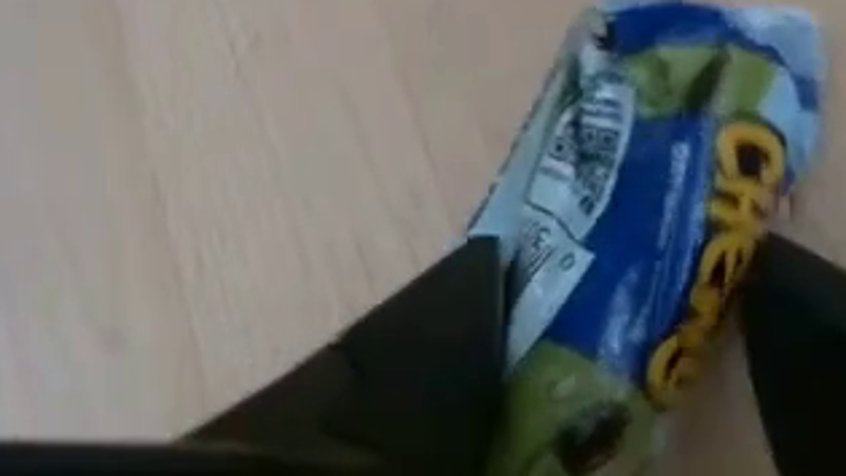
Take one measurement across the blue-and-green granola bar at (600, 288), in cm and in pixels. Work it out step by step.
True size ≈ 3.1 cm
Edges: (470, 222), (712, 346)
Apparent size = √((712 - 470)² + (346 - 222)²) = 272 px
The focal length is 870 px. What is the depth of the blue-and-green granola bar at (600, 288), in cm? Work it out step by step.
Depth = focal length · true size / apparent size = 870 · 3.1 / 272 = 9.9 cm
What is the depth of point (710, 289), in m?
0.092
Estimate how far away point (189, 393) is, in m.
0.132
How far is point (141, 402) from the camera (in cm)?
13.4
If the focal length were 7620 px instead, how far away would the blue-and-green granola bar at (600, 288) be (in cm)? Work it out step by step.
Depth = focal length · true size / apparent size = 7620 · 3.1 / 272 = 86.8 cm
